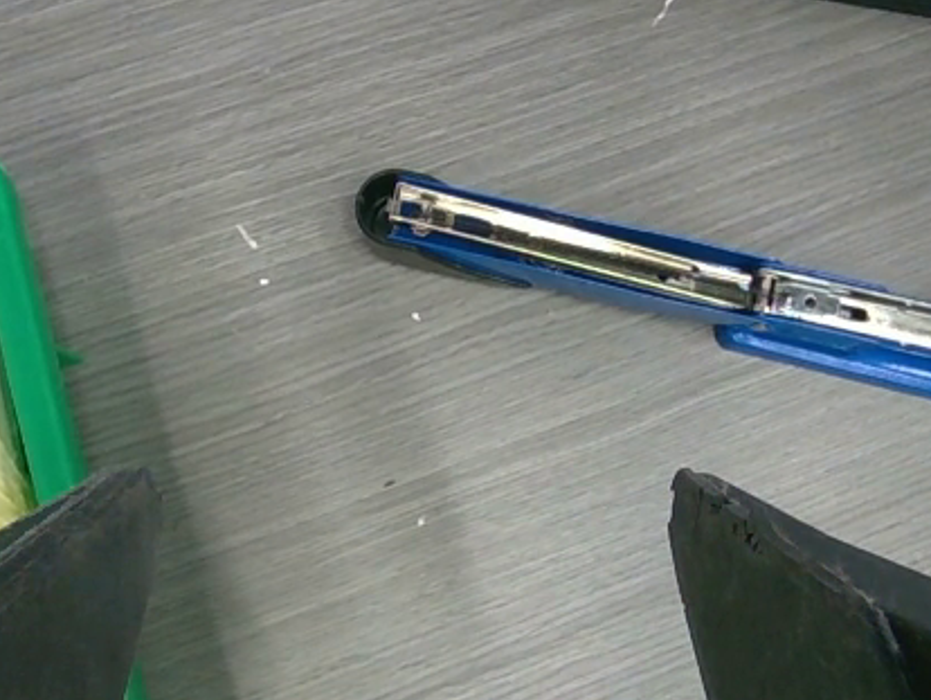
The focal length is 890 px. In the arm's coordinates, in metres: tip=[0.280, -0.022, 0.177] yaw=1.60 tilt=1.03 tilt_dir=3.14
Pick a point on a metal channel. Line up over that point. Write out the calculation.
Metal channel: at (426, 210)
Where the gripper would land: (394, 505)
Error right in the image ≈ 0.011 m
Error up in the image ≈ 0.097 m
Image right, in the arm's axes = (cos(yaw), sin(yaw)) = (cos(1.60), sin(1.60)) = (-0.029, 1.000)
Image up, in the arm's axes = (-sin(yaw), cos(yaw)) = (-1.000, -0.029)
Move = error right × image right + error up × image up = 0.011 × (-0.029, 1.000) + 0.097 × (-1.000, -0.029) = (-0.097, 0.008) m
Goal = tip + move = (0.280, -0.022) + (-0.097, 0.008) = (0.183, -0.014) m
Distance to move = √((-0.097)² + 0.008²) = 0.097 m
Lined up to begin with (within 0.02 m)? 0.097 ≥ 0.02, so no
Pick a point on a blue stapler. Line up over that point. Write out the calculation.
Blue stapler: at (781, 311)
Where the gripper would land: (394, 505)
Error right in the image ≈ 0.132 m
Error up in the image ≈ 0.064 m
Image right, in the arm's axes = (cos(yaw), sin(yaw)) = (cos(1.60), sin(1.60)) = (-0.029, 1.000)
Image up, in the arm's axes = (-sin(yaw), cos(yaw)) = (-1.000, -0.029)
Move = error right × image right + error up × image up = 0.132 × (-0.029, 1.000) + 0.064 × (-1.000, -0.029) = (-0.068, 0.130) m
Goal = tip + move = (0.280, -0.022) + (-0.068, 0.130) = (0.212, 0.108) m
Distance to move = √((-0.068)² + 0.130²) = 0.147 m
Lined up to begin with (within 0.02 m)? 0.147 ≥ 0.02, so no
